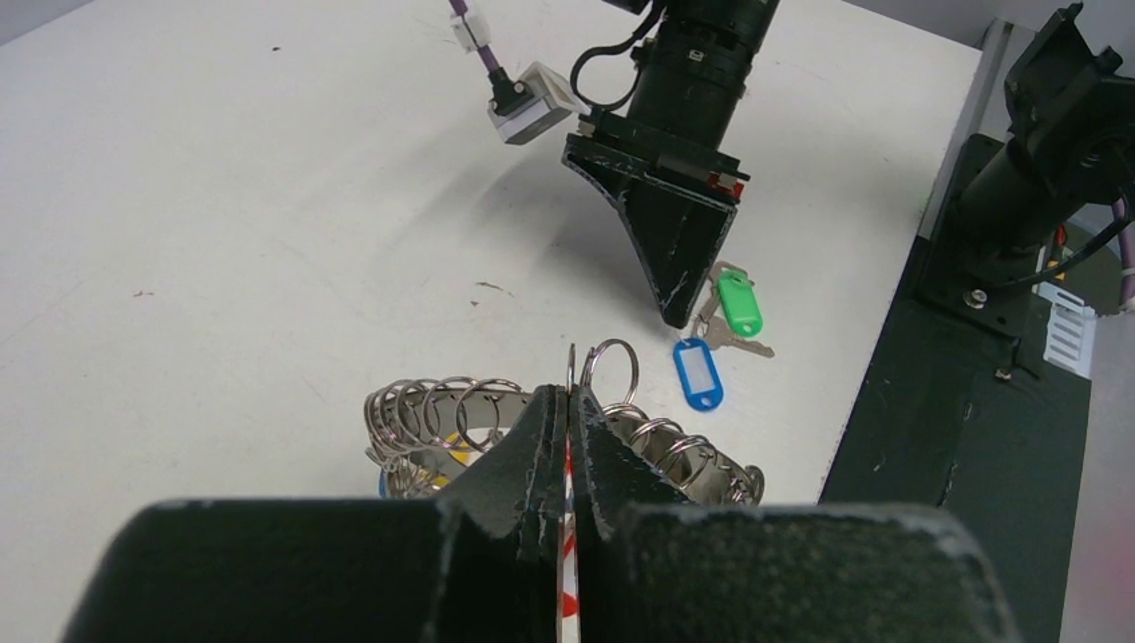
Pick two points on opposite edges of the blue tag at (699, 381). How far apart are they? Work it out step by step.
Actual size ≈ 4.6 cm
Opposite edges: (686, 340), (709, 409)
Size in pixels = √((709 - 686)² + (409 - 340)²) = 73 px
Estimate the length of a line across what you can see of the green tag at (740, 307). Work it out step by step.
Actual size ≈ 4.8 cm
Opposite edges: (728, 271), (750, 337)
Size in pixels = √((750 - 728)² + (337 - 271)²) = 70 px
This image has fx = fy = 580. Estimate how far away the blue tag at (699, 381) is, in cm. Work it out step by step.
Distance = focal length · actual size / size in pixels = 580 · 4.6 / 73 = 36.5 cm
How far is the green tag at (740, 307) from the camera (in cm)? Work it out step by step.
Distance = focal length · actual size / size in pixels = 580 · 4.8 / 70 = 39.8 cm
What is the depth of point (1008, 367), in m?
0.380
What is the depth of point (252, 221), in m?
0.394
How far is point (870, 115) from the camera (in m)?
0.503
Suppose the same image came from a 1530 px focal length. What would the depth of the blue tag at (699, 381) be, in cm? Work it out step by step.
Distance = focal length · actual size / size in pixels = 1530 · 4.6 / 73 = 96.4 cm
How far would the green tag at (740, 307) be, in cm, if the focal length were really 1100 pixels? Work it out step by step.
Distance = focal length · actual size / size in pixels = 1100 · 4.8 / 70 = 75.4 cm
